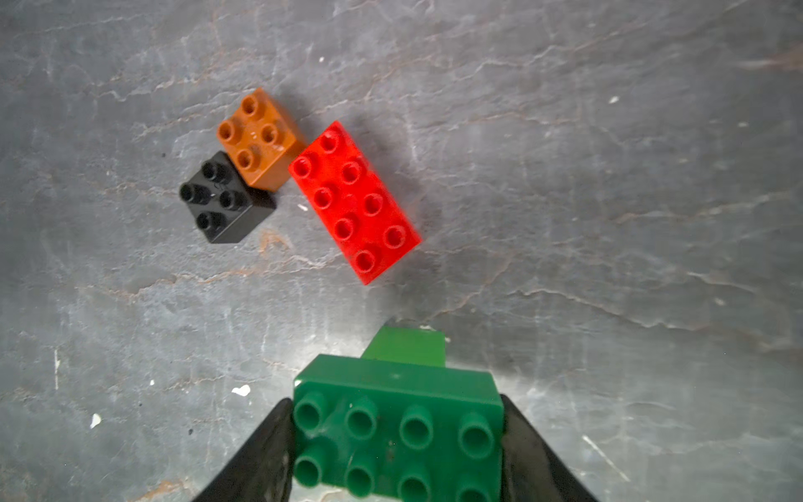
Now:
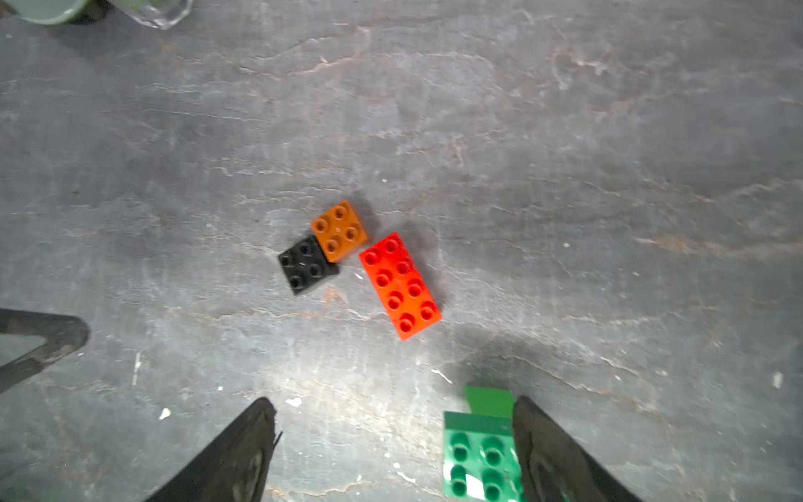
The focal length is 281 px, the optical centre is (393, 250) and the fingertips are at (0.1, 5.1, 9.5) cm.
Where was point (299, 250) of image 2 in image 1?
[202, 174]
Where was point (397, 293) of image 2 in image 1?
[347, 214]
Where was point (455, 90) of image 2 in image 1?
out of view
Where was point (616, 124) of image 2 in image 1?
out of view
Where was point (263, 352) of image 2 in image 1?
[195, 330]
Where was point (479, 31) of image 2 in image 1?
out of view
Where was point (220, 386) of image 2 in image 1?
[151, 379]
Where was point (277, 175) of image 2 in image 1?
[179, 85]
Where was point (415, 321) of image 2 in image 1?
[380, 251]
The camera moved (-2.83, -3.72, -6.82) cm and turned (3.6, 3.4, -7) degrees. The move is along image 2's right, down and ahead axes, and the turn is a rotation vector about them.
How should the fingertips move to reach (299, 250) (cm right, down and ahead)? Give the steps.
Match in image 1: (202, 174)
Lens distortion: small
With the camera's turn undone = (202, 174) rotated by (-3.6, -3.4, 7) degrees = (190, 166)
Shift in x = 190 - 299 = -109 px
Pixels from centre = 190 - 393 = -203 px
Depth = (focal length · move right - pixels from centre · move ahead) / shift = (281 · (-2.83) - (-203) · (-6.82)) / (-109) = (-795.23 - 1384.46) / (-109) = -2179.69 / (-109) = 20.0 cm
Right of the camera = (x - centre x) · depth / focal length = (299 - 393) · 20.0 / 281 = -6.7 cm
Down from the camera = (y - centre y) · depth / focal length = (250 - 250) · 20.0 / 281 = 0.0 cm
Offset = (right, down, depth) - fingertips = (-6.7, 0.0, 20.0) - (0.1, 5.1, 9.5) = (-6.8, -5.1, 10.5) cm
Would the fingertips close on that exact spot? no
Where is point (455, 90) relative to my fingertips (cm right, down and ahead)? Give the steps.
Match in image 1: out of view, so can't triangulate
Estimated depth ≈ 21.3 cm
Right of the camera ≈ 4.7 cm
Down from the camera ≈ -11.2 cm
Offset = (right, down, depth) - fingertips = (4.7, -11.2, 21.3) - (0.1, 5.1, 9.5) = (4.6, -16.3, 11.8) cm
Would the fingertips close on that exact spot? no
